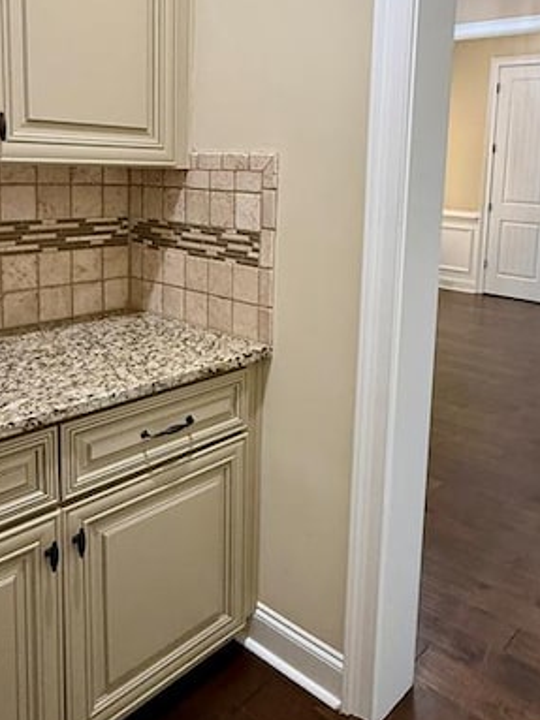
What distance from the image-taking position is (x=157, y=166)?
5.70 ft

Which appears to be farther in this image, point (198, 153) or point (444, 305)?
point (444, 305)

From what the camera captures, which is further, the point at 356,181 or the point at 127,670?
the point at 127,670

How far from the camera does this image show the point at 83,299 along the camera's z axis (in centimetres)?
203

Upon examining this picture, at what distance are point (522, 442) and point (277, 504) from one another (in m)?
1.91

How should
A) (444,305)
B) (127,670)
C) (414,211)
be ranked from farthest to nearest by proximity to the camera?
(444,305) → (127,670) → (414,211)

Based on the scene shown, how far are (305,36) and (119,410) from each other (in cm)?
98

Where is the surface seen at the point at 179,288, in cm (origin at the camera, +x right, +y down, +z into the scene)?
(-27, -24, 197)

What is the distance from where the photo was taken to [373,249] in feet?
4.66

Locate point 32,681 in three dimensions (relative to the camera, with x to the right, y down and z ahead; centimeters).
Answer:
(-48, 64, 150)

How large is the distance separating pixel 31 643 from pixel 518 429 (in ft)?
8.85

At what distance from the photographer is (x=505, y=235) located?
6.31 metres

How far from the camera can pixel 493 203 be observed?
6.30 m

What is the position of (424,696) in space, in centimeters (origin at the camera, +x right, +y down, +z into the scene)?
(43, 89, 189)

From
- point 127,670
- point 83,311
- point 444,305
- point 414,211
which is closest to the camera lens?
point 414,211

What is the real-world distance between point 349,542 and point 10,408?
0.88 metres

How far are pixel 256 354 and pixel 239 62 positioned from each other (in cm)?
78

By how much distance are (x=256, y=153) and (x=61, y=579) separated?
1.09 metres

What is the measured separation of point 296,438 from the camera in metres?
1.77

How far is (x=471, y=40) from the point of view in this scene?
235 inches

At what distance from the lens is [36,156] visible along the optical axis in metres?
1.49

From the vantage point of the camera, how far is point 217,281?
6.05 ft
